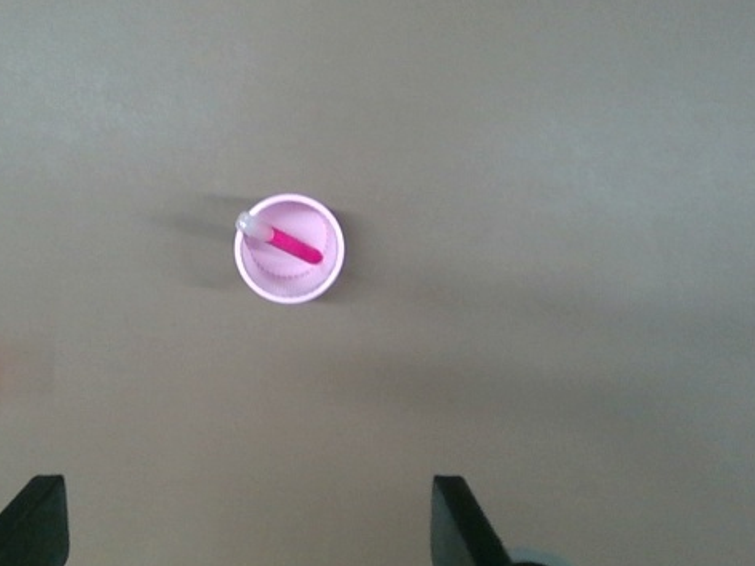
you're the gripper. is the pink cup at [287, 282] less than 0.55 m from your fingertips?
yes

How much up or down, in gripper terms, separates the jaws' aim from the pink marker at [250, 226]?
A correction of 0.077 m up.

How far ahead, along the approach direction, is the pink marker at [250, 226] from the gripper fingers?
0.344 m.

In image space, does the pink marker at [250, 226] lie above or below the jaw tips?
The pink marker at [250, 226] appears above the jaw tips in the picture.

